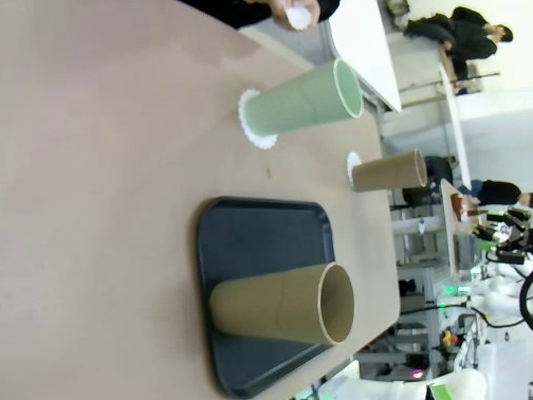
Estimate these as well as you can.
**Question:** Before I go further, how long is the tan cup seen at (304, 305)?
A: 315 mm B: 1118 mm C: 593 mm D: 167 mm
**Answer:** D: 167 mm

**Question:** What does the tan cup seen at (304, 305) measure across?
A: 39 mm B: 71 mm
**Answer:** B: 71 mm

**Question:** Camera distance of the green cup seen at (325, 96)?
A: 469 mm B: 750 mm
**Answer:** A: 469 mm

